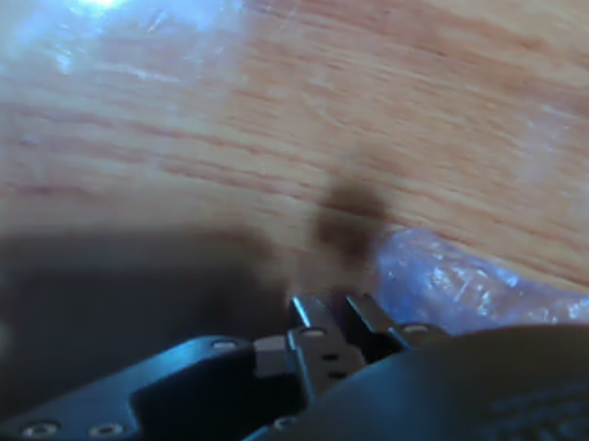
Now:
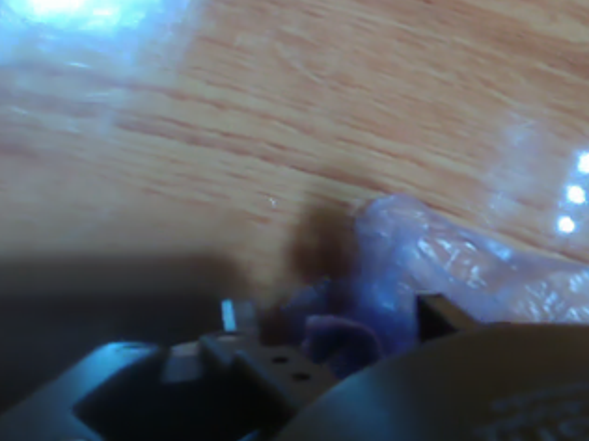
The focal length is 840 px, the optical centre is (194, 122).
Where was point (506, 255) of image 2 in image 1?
[514, 282]
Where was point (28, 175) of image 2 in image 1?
[87, 213]
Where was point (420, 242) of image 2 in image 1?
[436, 271]
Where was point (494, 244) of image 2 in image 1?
[504, 272]
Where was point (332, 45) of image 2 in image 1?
[354, 95]
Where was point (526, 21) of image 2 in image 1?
[533, 69]
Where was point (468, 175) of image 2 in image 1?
[479, 209]
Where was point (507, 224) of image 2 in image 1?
[516, 252]
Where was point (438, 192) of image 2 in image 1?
[452, 224]
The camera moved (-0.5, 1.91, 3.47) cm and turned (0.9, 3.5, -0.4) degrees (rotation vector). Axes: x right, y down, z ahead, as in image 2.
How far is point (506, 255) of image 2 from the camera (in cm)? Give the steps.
Match in image 1: (514, 282)
Lens distortion: small
With the camera's turn undone = (514, 282) rotated by (-0.9, -3.5, 0.4) degrees = (456, 294)
Shift in x = 456 − 506 = -50 px
Pixels from centre = 456 − 194 = 262 px
Depth = (focal length × move right − pixels from centre × move ahead) / shift = (840 × (-0.5) − 262 × 3.47) / (-50) = (-420 − 909.14) / (-50) = -1329.14 / (-50) = 26.6 cm
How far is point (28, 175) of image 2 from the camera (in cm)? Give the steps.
Match in image 1: (87, 213)
Lens distortion: small
With the camera's turn undone = (87, 213) rotated by (-0.9, -3.5, 0.4) degrees = (33, 226)
Shift in y = 226 − 175 = 51 px
Pixels from centre = 226 − 122 = 104 px
Depth = (focal length × move down − pixels from centre × move ahead) / shift = (840 × 1.91 − 104 × 3.47) / 51 = (1604.4 − 360.88) / 51 = 1243.52 / 51 = 24.4 cm
